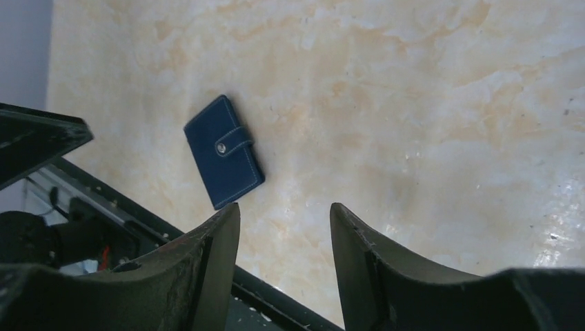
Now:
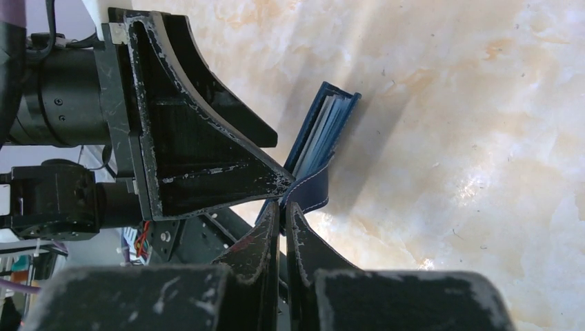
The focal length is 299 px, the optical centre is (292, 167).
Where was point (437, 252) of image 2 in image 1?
[324, 235]
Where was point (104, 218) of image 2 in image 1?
[63, 255]
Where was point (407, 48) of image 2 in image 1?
[284, 89]
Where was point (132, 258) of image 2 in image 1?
hidden
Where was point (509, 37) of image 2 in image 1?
[343, 81]
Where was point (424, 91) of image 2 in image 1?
[299, 121]
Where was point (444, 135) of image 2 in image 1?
[316, 152]
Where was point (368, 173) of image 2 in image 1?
[272, 185]
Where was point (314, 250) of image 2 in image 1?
on the gripper
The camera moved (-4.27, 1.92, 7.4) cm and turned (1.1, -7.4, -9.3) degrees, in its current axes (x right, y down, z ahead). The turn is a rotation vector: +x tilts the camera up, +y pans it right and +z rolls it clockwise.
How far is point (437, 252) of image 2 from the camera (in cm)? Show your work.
In image 1: (324, 235)
Lens distortion: small
Without the rotation = (324, 235) rotated by (-1.1, 7.4, 9.3) degrees = (352, 250)
Shift in x = 352 - 437 = -85 px
Pixels from centre = 352 - 292 = 60 px
Depth = (focal length * move right - pixels from centre * move ahead) / shift = (299 * (-4.27) - 60 * 7.4) / (-85) = (-1276.73 - 444) / (-85) = -1720.73 / (-85) = 20.2 cm
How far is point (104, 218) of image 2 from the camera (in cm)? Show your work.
In image 1: (63, 255)
Lens distortion: small
Without the rotation = (63, 255) rotated by (-1.1, 7.4, 9.3) degrees = (108, 221)
Shift in x = 108 - 104 = 4 px, too small to triangulate
Estimated depth ≈ 37.3 cm
